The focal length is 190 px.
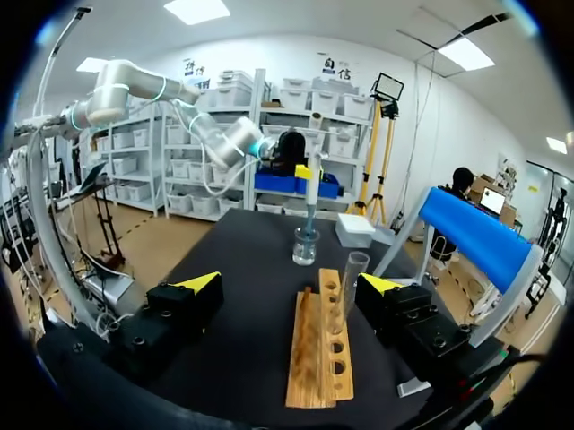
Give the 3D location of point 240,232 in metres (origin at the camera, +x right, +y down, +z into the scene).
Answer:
(-0.164, 0.076, 0.604)

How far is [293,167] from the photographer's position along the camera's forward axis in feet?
1.56

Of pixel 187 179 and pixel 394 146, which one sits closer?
pixel 187 179

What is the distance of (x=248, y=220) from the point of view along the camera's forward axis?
69.3 centimetres

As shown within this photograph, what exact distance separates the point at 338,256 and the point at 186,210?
83.62 inches

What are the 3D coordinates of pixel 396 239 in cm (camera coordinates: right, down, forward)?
(23.4, 6.7, 36.7)

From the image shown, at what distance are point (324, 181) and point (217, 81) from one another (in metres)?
1.66

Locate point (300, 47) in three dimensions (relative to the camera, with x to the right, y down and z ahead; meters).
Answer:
(0.130, -2.113, 1.785)

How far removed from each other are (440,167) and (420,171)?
17.25 inches

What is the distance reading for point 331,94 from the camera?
157.5 centimetres

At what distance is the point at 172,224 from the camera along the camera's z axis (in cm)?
204.4

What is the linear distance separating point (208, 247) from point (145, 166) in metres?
3.06

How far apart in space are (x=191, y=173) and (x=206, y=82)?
1.36 meters

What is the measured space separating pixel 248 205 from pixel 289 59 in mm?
1933

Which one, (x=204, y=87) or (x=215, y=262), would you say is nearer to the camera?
(x=215, y=262)

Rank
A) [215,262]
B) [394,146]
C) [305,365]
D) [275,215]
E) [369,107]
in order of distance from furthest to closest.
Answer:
[394,146] > [369,107] > [275,215] > [215,262] > [305,365]

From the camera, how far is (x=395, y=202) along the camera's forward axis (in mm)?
2381

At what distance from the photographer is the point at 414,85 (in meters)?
1.80

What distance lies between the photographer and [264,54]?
185.0 cm

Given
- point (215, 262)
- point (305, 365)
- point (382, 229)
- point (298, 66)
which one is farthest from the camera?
point (298, 66)

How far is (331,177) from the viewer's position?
7.294ft

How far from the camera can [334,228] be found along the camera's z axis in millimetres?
702

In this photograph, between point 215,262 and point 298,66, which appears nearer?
point 215,262
